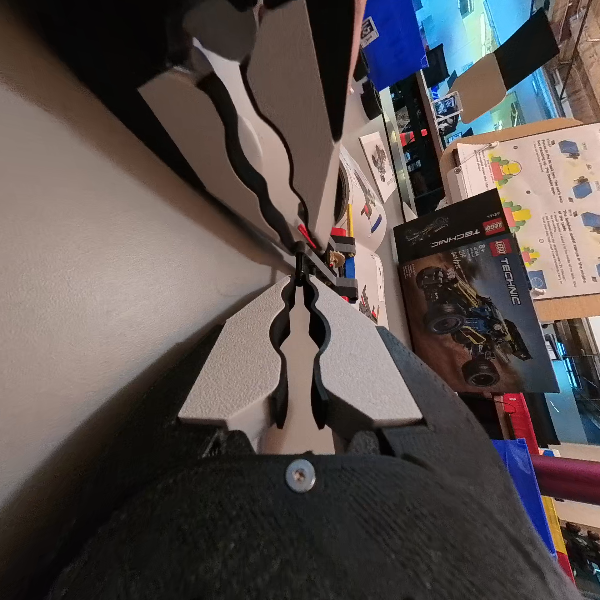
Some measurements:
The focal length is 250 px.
When you look at this picture and think about how far things are from the camera, which would you say is nearer, the spot at (528, 144) or the spot at (249, 292)?
Answer:
the spot at (249, 292)
If you measured from the camera, would the spot at (467, 542) or the spot at (482, 53) be closer?
Answer:
the spot at (467, 542)
I'm trying to figure out if the spot at (529, 52) or the spot at (282, 137) is closer to the camera. Which?
Answer:
the spot at (282, 137)
Work out how far the spot at (142, 264) is from the camera's viewpoint. In cm, please.
Answer:
9.8 centimeters
How far would I have to move to get from the spot at (282, 137) to the spot at (529, 52) in a straight line? In cm, please.
Answer:
222.9 centimeters
